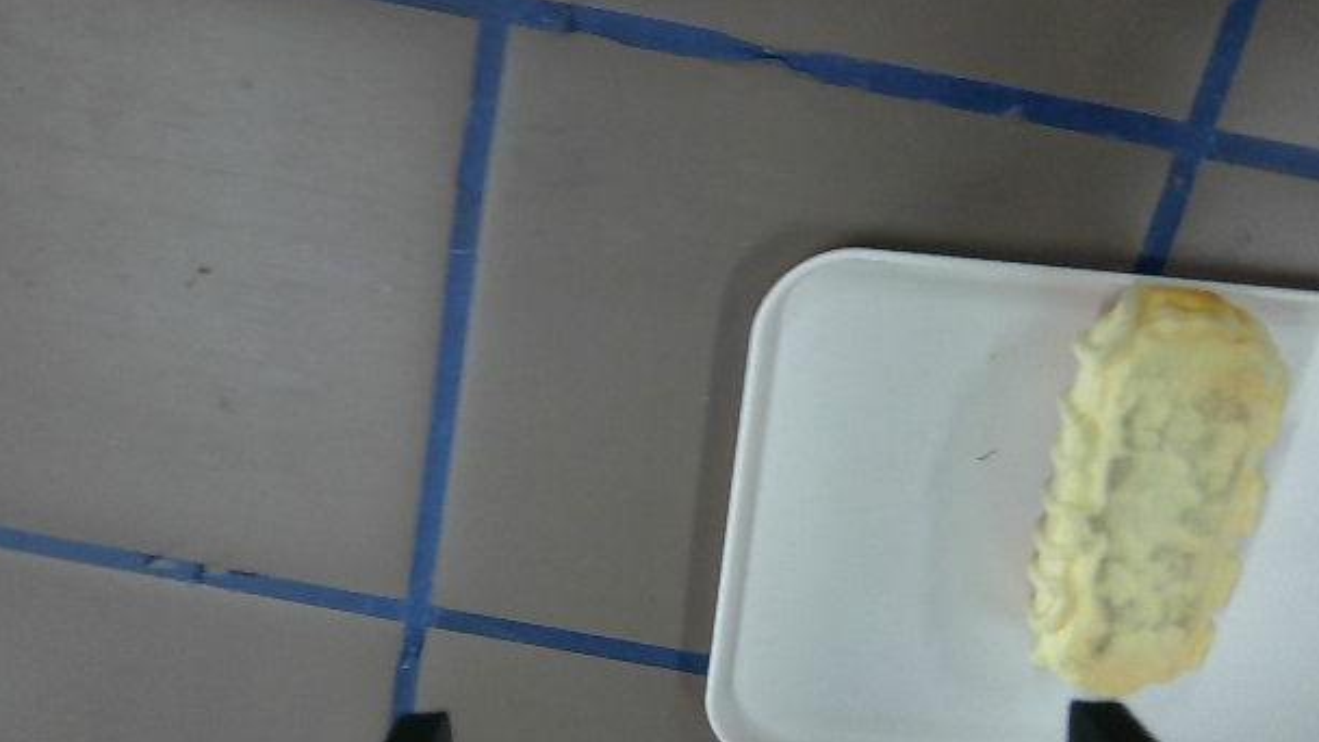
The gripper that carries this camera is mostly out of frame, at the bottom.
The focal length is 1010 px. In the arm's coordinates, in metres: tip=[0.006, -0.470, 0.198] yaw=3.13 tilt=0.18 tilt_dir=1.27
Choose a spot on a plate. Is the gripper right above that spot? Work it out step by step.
Plate: pixel (907, 376)
Spot straight below the gripper: (741, 358)
Gap right in the picture ≈ 0.060 m
Gap up in the picture ≈ -0.007 m
Picture right, in the arm's axes = (cos(yaw), sin(yaw)) = (cos(3.13), sin(3.13)) = (-1.000, 0.012)
Picture up, in the arm's axes = (-sin(yaw), cos(yaw)) = (-0.012, -1.000)
Move = gap right · picture right + gap up · picture up = 0.060 · (-1.000, 0.012) + (-0.007) · (-0.012, -1.000) = (-0.060, 0.008) m
Goal = tip + move = (0.006, -0.470) + (-0.060, 0.008) = (-0.054, -0.462) m
Distance to move = √((-0.060)² + 0.008²) = 0.061 m
Lined up (within 0.02 m)? 0.061 ≥ 0.02, so no
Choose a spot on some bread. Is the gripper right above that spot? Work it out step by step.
Bread: pixel (1174, 402)
Spot straight below the gripper: (741, 358)
Gap right in the picture ≈ 0.137 m
Gap up in the picture ≈ -0.003 m
Picture right, in the arm's axes = (cos(yaw), sin(yaw)) = (cos(3.13), sin(3.13)) = (-1.000, 0.012)
Picture up, in the arm's axes = (-sin(yaw), cos(yaw)) = (-0.012, -1.000)
Move = gap right · picture right + gap up · picture up = 0.137 · (-1.000, 0.012) + (-0.003) · (-0.012, -1.000) = (-0.137, 0.005) m
Goal = tip + move = (0.006, -0.470) + (-0.137, 0.005) = (-0.131, -0.465) m
Distance to move = √((-0.137)² + 0.005²) = 0.137 m
Lined up (within 0.02 m)? 0.137 ≥ 0.02, so no
